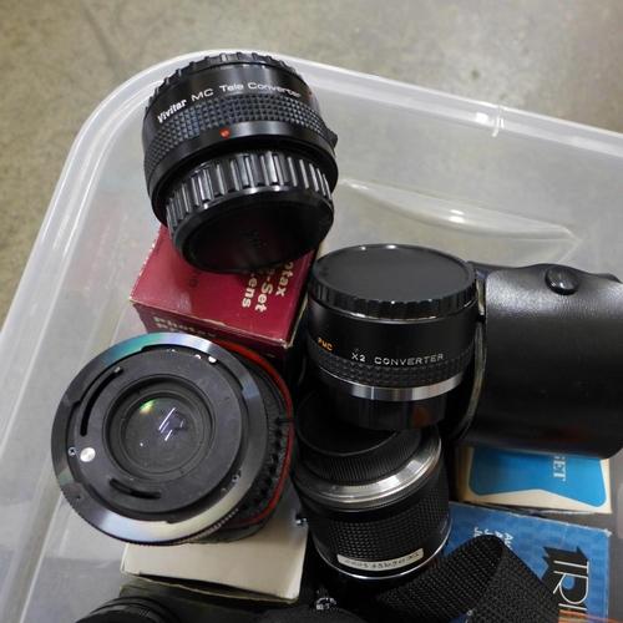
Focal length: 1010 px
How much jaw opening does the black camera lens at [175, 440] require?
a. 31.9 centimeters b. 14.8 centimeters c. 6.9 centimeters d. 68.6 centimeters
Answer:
c.
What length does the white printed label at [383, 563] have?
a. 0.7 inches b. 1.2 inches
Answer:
b.
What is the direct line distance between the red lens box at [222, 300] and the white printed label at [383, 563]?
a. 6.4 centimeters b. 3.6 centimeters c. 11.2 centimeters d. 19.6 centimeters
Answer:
c.
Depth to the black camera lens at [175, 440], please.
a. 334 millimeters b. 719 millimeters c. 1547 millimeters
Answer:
a.
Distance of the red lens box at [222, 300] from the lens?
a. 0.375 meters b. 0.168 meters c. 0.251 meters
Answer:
a.
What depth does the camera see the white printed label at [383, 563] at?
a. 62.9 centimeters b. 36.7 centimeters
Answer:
b.
